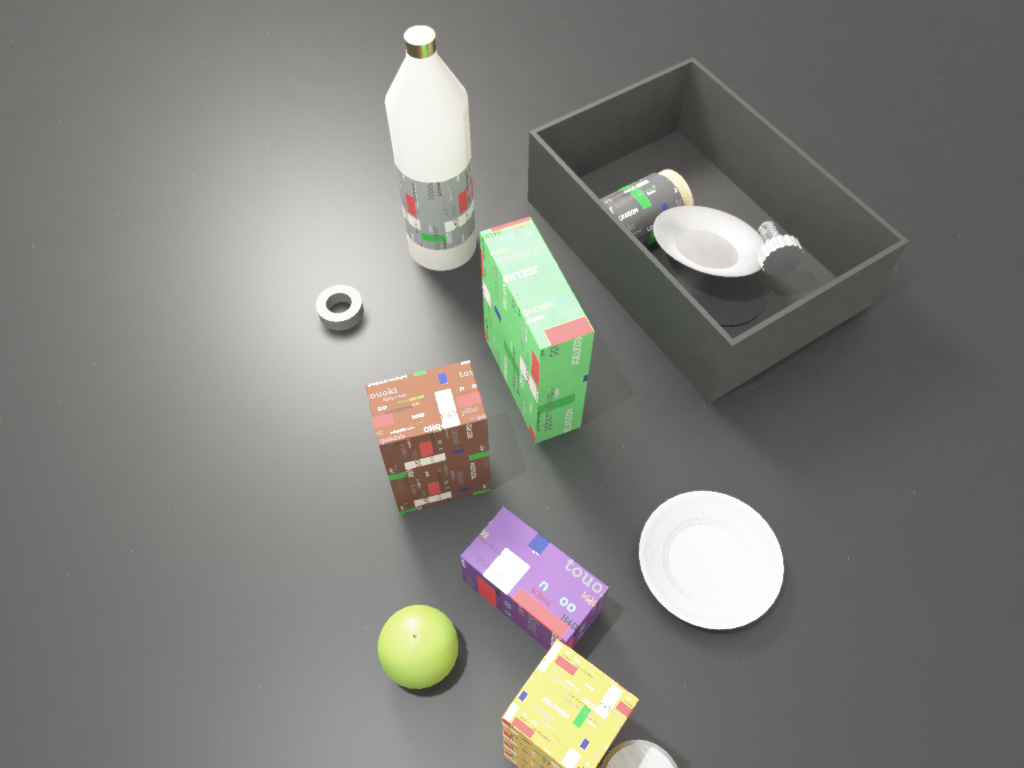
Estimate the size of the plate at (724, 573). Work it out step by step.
Real span: about 14.5 cm
Endpoints: (658, 507), (763, 612)
Apparent span = sqrt((763 - 658)^2 + (612 - 507)^2) = 148 px
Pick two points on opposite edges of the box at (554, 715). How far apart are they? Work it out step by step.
Real span: about 7.1 cm
Endpoints: (521, 691), (605, 751)
Apparent span = sqrt((605 - 521)^2 + (751 - 691)^2) = 103 px
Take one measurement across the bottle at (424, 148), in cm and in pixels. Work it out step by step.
Real span: about 8.4 cm
Endpoints: (393, 151), (470, 145)
Apparent span = sqrt((470 - 393)^2 + (151 - 145)^2) = 77 px
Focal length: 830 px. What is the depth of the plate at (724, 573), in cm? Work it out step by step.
Depth = focal length * real span / apparent span = 830 * 14.5 / 148 = 81.3 cm
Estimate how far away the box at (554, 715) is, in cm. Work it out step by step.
Depth = focal length * real span / apparent span = 830 * 7.1 / 103 = 57.2 cm
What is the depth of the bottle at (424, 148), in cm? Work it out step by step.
Depth = focal length * real span / apparent span = 830 * 8.4 / 77 = 90.5 cm
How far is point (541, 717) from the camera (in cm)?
59.2
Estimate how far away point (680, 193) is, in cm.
103.5
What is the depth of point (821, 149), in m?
1.18
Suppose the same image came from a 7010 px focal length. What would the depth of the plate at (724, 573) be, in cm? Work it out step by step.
Depth = focal length * real span / apparent span = 7010 * 14.5 / 148 = 686.8 cm
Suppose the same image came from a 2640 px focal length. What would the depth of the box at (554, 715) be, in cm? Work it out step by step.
Depth = focal length * real span / apparent span = 2640 * 7.1 / 103 = 182.0 cm
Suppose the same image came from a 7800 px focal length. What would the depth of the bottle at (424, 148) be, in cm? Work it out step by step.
Depth = focal length * real span / apparent span = 7800 * 8.4 / 77 = 850.9 cm
